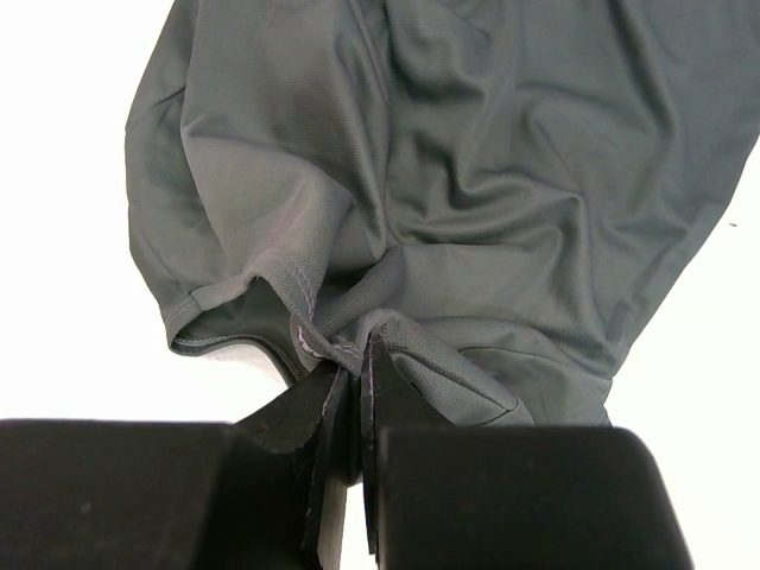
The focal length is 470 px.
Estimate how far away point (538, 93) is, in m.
0.281
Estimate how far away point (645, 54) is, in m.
0.275
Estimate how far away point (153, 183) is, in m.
0.268
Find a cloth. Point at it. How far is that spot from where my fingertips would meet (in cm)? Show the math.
Where the fingertips would meet: at (360, 344), depth ≈ 14.9 cm
Cloth: at (483, 181), depth ≈ 26.3 cm
Forward = object depth - fingertip depth = 26.3 - 14.9 = 11.4 cm
Right of the fingertips ≈ 6.5 cm
Down from the fingertips ≈ -7.9 cm
Distance = √(forward² + right² + down²) = √(11.4² + 6.5² + (-7.9)²) = 15.3 cm
